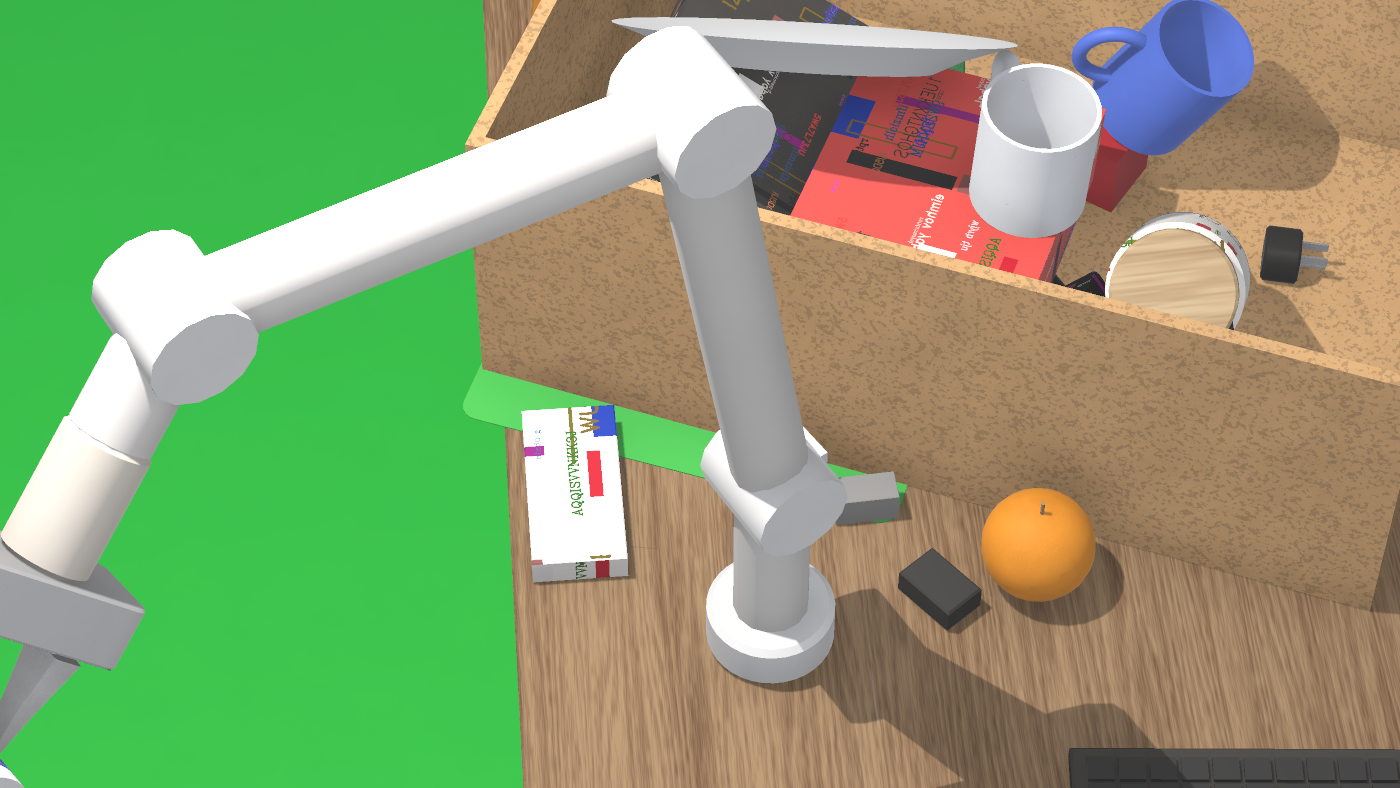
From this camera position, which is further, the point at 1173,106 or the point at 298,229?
the point at 1173,106

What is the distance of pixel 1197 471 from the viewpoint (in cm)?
224.1

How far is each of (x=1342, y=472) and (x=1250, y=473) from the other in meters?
0.059

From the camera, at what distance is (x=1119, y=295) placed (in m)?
2.277

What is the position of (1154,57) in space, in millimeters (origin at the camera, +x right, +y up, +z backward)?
(300, 222, -2397)

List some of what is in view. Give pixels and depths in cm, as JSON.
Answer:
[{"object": "mug", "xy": [1034, 148], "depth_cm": 224.1}, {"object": "charger", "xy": [1288, 254], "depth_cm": 243.0}]

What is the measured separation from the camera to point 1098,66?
256.7 centimetres

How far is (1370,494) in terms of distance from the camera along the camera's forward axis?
86.68 inches

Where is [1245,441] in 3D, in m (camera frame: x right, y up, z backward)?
(0.331, -0.029, -2.204)

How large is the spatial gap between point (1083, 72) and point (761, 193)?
0.768 ft

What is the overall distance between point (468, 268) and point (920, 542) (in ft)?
3.666

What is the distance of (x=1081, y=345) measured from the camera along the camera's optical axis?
218.7 cm

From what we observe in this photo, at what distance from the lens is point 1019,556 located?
7.377 feet

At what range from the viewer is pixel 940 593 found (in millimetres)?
2274

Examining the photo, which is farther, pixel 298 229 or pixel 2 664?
pixel 2 664

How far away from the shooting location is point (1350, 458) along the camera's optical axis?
2.183m

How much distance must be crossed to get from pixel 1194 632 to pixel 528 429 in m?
0.447

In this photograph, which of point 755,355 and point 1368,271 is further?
point 1368,271
